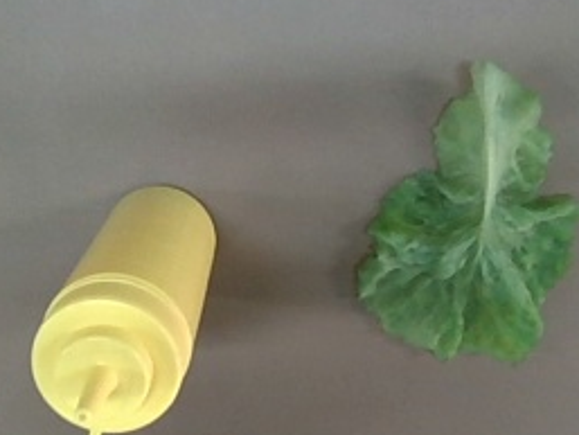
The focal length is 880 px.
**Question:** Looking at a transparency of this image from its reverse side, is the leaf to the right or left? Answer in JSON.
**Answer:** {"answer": "left"}

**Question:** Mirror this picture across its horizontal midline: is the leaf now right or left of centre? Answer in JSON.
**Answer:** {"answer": "right"}

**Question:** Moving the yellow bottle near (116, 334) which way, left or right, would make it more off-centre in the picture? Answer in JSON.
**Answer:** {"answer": "left"}

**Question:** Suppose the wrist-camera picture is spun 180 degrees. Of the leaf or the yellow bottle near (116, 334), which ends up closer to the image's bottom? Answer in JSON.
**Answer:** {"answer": "the leaf"}

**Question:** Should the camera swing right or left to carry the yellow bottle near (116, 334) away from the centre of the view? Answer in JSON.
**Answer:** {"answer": "right"}

